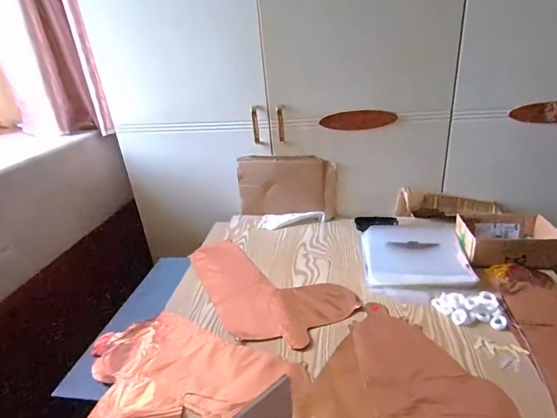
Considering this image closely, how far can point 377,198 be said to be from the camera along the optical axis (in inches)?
41.52

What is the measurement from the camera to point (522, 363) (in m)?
0.551

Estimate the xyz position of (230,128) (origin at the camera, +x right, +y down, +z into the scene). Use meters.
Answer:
(-0.156, -0.261, 1.156)

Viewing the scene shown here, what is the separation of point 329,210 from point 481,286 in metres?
0.445

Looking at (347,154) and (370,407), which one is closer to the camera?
(370,407)

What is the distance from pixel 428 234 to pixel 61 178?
1.126m

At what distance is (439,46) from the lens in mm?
860

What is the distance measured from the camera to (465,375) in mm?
542

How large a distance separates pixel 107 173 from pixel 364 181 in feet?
2.974

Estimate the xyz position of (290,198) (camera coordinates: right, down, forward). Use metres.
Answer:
(0.036, -0.031, 1.032)

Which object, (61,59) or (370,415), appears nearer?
(370,415)

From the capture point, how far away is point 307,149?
3.294 ft

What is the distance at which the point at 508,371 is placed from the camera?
0.541 meters

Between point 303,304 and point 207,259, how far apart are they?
0.294 metres

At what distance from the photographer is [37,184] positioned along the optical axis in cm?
109.6

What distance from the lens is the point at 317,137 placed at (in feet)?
3.298

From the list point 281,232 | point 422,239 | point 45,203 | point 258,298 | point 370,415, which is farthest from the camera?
point 45,203

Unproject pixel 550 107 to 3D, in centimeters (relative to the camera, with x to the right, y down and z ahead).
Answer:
(71.4, -26.6, 90.9)

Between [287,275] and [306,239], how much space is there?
16.9cm

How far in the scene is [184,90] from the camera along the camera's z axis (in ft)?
3.570

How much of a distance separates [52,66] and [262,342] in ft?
3.678

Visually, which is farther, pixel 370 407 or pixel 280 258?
pixel 280 258

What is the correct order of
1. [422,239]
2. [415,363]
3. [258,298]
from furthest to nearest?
[422,239] > [258,298] > [415,363]
